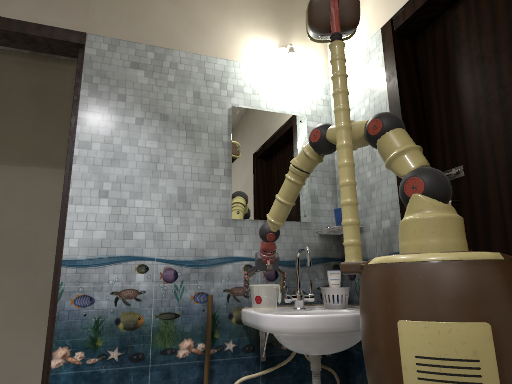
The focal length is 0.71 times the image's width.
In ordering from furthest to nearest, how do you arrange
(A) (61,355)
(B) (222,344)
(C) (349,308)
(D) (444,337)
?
(C) (349,308) → (B) (222,344) → (A) (61,355) → (D) (444,337)

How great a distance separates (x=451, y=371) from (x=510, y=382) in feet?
0.33

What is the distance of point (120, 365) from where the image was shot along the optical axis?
1.37 m

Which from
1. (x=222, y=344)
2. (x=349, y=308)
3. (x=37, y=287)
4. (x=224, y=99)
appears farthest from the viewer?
(x=37, y=287)

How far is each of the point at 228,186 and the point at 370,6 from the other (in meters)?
1.06

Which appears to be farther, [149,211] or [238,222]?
[238,222]

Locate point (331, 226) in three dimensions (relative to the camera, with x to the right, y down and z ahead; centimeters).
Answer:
(37.1, 17.0, 180.3)

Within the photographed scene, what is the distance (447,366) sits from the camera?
0.69 m

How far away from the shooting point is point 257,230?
1.67 meters

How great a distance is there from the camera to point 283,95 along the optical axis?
74.10 inches

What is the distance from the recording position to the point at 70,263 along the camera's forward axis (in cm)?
139.2

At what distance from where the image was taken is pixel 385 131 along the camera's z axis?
104.3 cm

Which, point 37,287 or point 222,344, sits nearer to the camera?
point 222,344

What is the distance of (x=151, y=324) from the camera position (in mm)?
1438

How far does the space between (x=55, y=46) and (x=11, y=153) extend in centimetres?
113.6

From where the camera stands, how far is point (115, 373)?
136.0 cm

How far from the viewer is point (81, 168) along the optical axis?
1481mm

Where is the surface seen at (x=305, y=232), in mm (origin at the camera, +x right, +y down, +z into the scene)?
(236, 193, 1749)

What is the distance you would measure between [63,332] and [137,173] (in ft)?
2.16

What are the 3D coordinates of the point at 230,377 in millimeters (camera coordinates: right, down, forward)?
(-104, 754, 1490)

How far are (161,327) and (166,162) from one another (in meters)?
0.68

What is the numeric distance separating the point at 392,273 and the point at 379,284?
41 millimetres

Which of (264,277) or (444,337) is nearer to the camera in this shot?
(444,337)
